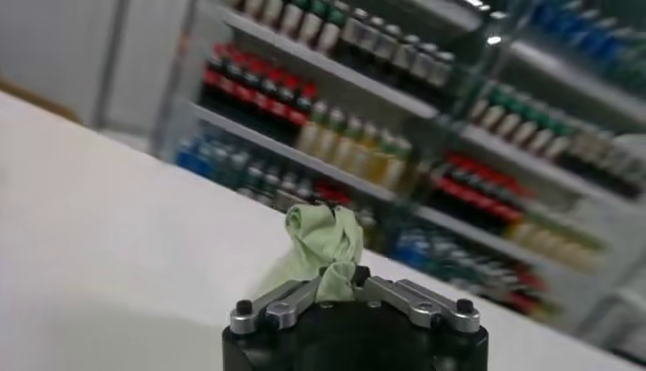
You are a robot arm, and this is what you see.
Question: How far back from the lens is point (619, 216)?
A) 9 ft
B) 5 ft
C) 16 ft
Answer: B) 5 ft

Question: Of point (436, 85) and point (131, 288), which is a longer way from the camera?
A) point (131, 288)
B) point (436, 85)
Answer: B) point (436, 85)

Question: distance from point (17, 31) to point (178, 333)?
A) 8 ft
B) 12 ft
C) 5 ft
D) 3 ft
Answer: A) 8 ft

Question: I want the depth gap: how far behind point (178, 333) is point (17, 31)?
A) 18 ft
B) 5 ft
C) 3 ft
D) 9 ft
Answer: B) 5 ft

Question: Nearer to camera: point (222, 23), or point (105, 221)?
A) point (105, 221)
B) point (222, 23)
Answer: A) point (105, 221)

